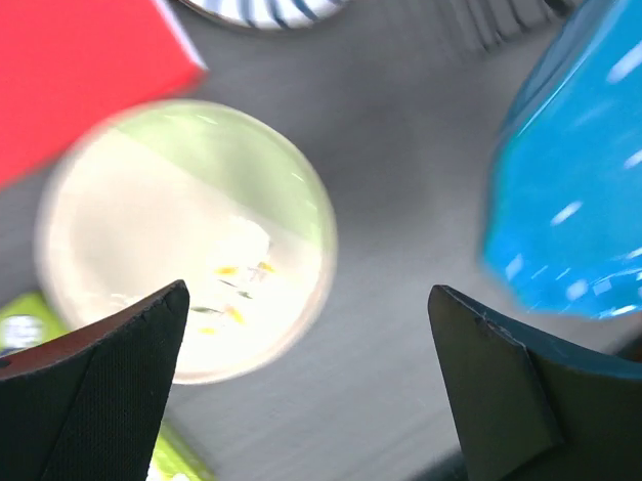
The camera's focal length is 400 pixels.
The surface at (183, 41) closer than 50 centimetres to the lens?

Yes.

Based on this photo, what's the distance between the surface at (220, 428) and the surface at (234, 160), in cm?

21.3 centimetres.

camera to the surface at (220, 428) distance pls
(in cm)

31.9 centimetres.

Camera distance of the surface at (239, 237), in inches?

12.4 inches.

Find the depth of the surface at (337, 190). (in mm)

338 millimetres.

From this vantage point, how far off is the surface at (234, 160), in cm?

31.3 centimetres.

